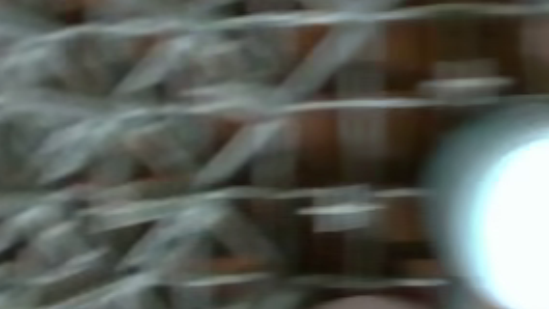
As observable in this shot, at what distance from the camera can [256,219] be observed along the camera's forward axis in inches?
10.78

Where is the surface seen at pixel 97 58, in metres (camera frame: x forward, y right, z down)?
(0.287, -0.079, -0.043)

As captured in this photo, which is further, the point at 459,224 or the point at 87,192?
the point at 87,192

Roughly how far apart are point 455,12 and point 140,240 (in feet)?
0.552

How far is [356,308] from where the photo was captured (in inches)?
9.93

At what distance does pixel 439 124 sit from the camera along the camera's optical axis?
258mm

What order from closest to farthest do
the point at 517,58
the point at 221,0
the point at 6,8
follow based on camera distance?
the point at 517,58, the point at 221,0, the point at 6,8

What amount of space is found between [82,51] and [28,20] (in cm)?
3.1

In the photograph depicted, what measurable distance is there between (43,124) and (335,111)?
0.135 meters

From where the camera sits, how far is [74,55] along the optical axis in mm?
289

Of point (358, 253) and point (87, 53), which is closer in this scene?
point (358, 253)

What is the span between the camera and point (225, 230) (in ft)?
0.906

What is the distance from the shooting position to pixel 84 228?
29.1cm

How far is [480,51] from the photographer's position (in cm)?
25.4

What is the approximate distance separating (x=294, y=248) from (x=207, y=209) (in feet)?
0.137

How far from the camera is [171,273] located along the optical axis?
28.2cm

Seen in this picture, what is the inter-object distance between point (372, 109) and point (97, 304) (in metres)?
0.153

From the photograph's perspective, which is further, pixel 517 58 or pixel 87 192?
pixel 87 192

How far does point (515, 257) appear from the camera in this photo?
169 mm

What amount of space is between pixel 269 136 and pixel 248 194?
2.7 cm

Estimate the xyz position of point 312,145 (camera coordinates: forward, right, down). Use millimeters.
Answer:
(269, 17, -4)

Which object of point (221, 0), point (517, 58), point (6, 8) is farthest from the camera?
point (6, 8)

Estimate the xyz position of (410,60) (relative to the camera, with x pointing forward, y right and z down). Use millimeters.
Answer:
(260, 57, -39)
